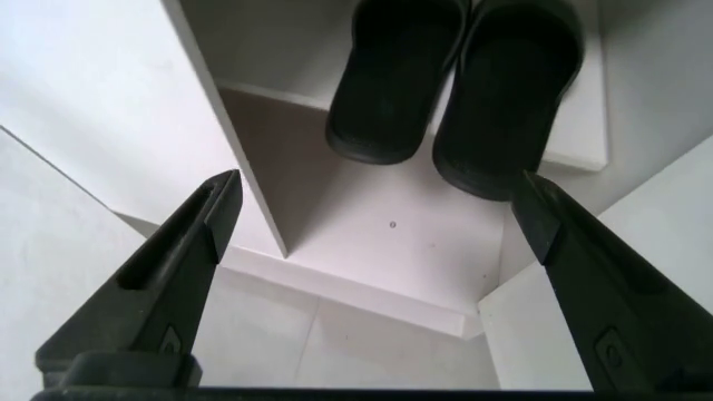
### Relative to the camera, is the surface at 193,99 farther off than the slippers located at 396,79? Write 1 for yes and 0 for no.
0

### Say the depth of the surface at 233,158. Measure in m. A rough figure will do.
around 0.24 m

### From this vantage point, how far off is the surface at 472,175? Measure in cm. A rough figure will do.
around 21 cm

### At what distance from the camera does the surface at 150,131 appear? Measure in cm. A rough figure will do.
around 24 cm

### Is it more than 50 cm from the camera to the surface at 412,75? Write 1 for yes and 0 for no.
0

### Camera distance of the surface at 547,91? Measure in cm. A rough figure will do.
around 23 cm

